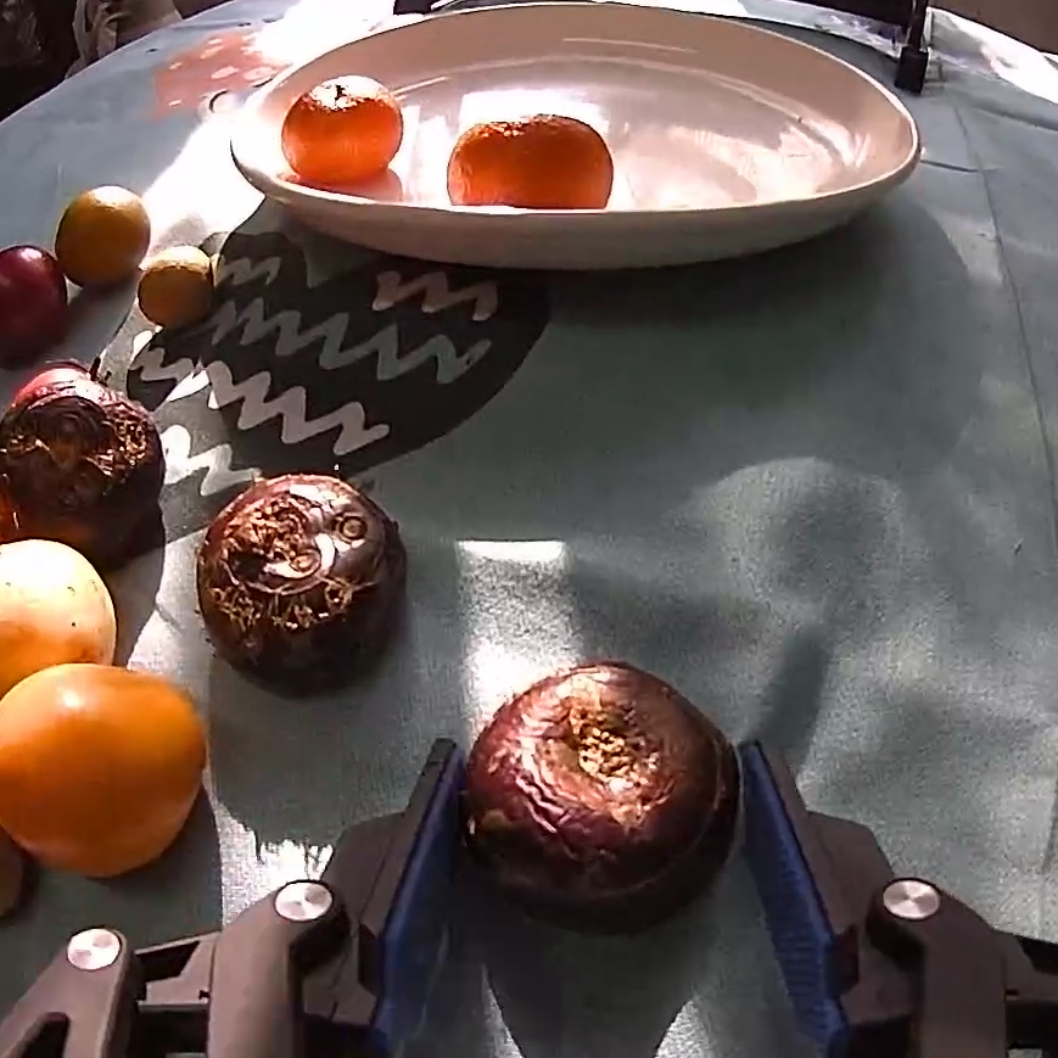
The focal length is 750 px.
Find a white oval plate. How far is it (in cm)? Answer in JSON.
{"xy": [745, 140], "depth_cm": 26.3}
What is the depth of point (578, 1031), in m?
0.100
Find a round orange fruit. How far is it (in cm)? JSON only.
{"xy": [347, 129], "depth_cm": 20.6}
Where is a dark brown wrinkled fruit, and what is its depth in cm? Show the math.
Pixel: (597, 777)
Edges: (497, 711), (703, 888)
Apparent span = √((703 - 497)² + (888 - 711)²) = 272 px
True span ≈ 4.2 cm
Distance = focal length · true span / apparent span = 750 · 4.2 / 272 = 11.6 cm
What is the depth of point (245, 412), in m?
0.177
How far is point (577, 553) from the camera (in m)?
0.152
